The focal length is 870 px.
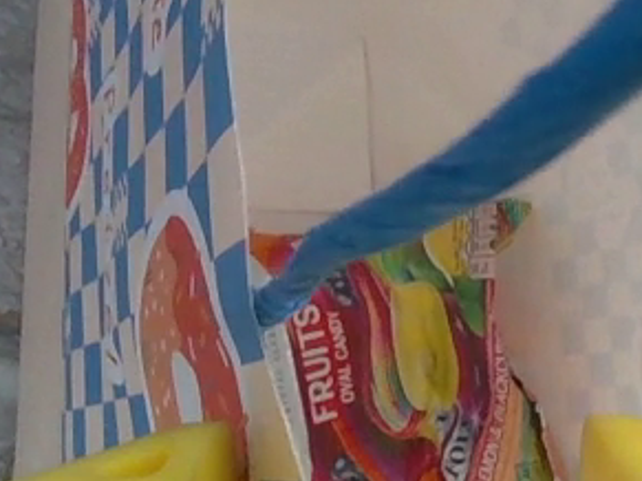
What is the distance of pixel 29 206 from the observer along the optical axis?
0.35 metres

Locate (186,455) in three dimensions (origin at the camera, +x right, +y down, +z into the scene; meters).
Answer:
(-0.012, 0.020, 0.084)

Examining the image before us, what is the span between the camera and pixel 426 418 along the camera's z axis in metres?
0.32

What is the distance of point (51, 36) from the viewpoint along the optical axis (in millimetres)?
344

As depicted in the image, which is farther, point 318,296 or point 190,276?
point 318,296

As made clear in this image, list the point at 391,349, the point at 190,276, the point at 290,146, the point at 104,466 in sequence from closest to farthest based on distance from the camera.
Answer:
the point at 104,466 → the point at 190,276 → the point at 391,349 → the point at 290,146

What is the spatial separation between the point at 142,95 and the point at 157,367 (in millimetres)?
40

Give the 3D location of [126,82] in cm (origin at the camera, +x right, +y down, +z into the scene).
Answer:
(-3.2, -2.6, 14.3)

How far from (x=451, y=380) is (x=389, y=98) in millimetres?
151

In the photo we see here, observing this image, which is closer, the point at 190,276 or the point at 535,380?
the point at 190,276

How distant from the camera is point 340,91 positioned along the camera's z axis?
41.5 centimetres

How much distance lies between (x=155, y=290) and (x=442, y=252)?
7.97 inches

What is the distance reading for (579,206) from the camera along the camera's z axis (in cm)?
31.6

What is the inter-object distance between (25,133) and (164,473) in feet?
0.99

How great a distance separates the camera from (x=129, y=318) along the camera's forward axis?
147mm

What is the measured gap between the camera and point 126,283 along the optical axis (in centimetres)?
14.6

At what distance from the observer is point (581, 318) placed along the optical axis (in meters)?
0.32

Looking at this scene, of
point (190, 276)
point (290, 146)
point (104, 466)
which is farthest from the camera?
point (290, 146)

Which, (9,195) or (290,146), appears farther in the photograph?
(290,146)

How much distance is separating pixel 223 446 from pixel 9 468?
274mm

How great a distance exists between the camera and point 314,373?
34.0 cm

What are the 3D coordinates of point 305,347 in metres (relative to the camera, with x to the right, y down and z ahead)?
(-0.005, 0.040, 0.343)

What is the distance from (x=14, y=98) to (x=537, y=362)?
23.4 centimetres
